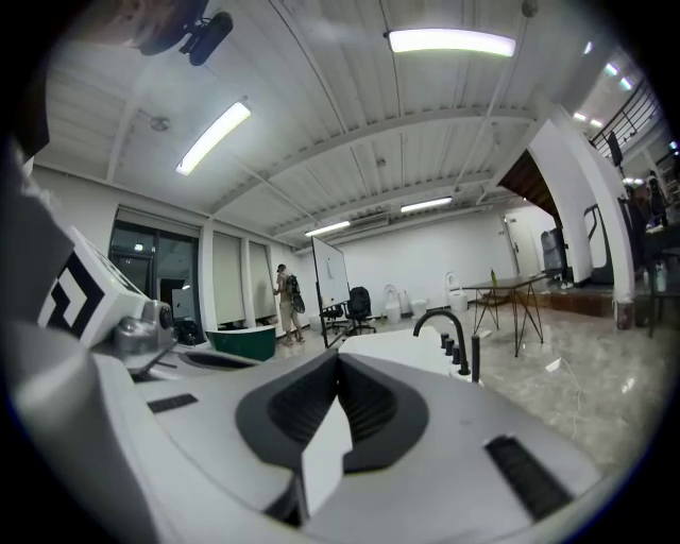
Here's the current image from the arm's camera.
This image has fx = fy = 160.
Find the distance between point [426, 231] and the camera. [metres]
4.37 m
i need the depth for point [414, 338]
[metres]
1.13 m
Which has the lower depth value, point [475, 281] or point [242, 192]?
point [242, 192]
